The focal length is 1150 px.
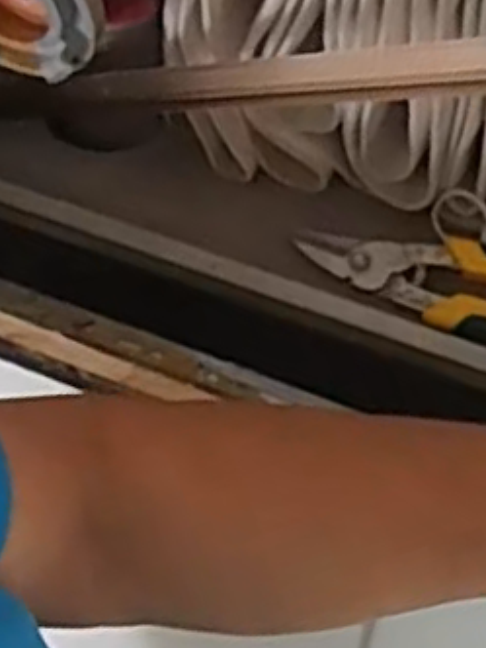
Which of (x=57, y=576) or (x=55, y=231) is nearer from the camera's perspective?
(x=57, y=576)

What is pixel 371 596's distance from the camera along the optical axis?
39.3cm

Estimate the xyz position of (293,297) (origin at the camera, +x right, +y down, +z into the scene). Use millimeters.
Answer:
(30, -16, 684)

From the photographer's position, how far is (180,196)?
765 millimetres

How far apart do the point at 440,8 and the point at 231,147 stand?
18.7 centimetres

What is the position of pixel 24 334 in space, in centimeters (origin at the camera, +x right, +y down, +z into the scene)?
(-11.0, 0.5, 57.4)

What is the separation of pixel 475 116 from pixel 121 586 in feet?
1.23

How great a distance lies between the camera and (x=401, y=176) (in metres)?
0.71

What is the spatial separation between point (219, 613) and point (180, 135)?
0.43 meters

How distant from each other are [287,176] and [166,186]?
0.08 meters

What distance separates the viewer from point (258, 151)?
29.15 inches

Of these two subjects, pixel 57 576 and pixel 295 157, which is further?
pixel 295 157

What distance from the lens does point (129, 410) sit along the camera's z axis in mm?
397

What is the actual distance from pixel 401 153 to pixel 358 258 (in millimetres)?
69

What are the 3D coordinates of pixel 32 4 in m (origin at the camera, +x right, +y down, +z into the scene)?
(-0.114, -0.173, 0.626)

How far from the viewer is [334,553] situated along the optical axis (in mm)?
380

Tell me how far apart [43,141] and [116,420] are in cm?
42.7

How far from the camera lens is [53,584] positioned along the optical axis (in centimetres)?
38.6

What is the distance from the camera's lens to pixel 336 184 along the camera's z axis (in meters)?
0.75

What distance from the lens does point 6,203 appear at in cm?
72.6
